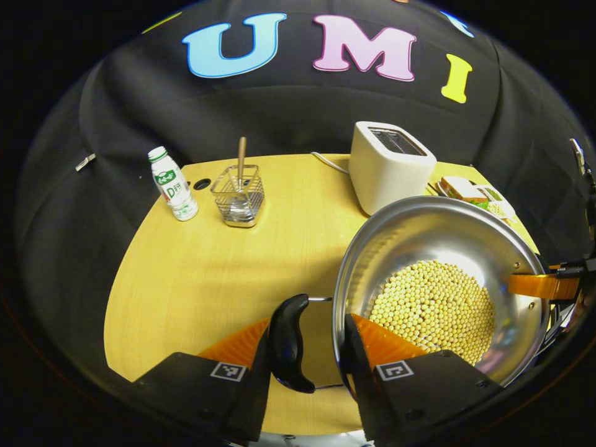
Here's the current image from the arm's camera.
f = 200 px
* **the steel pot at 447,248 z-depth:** 20 centimetres
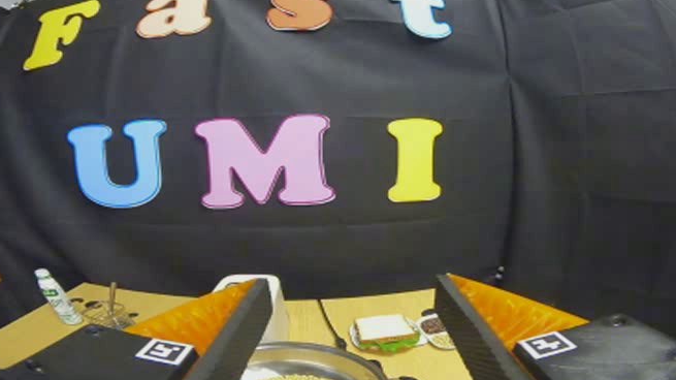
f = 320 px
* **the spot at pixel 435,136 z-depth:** 81 centimetres
